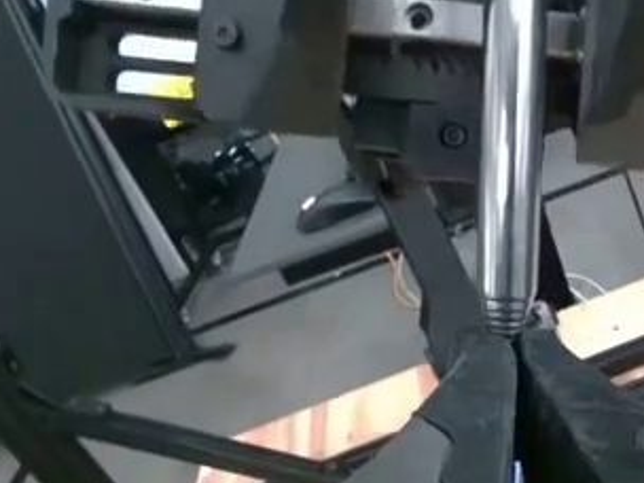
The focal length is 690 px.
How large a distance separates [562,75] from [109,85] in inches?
3.92

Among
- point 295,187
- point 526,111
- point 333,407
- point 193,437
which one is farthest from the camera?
point 295,187

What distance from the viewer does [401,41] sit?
155mm

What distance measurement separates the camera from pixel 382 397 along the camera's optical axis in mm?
786

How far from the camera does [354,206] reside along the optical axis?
972 millimetres

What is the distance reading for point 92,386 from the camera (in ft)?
9.53

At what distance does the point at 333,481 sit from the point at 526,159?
57.6 centimetres

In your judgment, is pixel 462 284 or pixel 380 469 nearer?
pixel 380 469

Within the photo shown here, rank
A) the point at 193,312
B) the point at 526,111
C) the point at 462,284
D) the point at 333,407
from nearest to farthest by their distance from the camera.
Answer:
the point at 526,111 < the point at 462,284 < the point at 333,407 < the point at 193,312

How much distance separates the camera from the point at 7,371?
1.951 ft

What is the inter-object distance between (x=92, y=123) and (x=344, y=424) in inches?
96.29

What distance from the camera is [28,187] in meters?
2.74

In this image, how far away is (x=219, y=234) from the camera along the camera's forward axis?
3.47 m

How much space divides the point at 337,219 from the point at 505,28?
865 millimetres

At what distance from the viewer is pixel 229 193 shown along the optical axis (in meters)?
3.43

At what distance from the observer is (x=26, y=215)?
276.8 cm

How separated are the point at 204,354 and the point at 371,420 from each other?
2.16 metres

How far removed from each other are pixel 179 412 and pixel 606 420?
2.59 meters

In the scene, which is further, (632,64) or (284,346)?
(284,346)

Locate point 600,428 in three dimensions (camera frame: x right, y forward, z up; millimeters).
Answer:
(29, 67, -19)

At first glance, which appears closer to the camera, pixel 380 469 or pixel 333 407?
pixel 380 469

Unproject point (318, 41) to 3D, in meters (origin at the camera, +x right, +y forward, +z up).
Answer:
(0.000, 0.129, 0.037)

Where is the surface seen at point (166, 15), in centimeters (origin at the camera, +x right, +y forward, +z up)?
(-3.3, 15.7, 4.9)
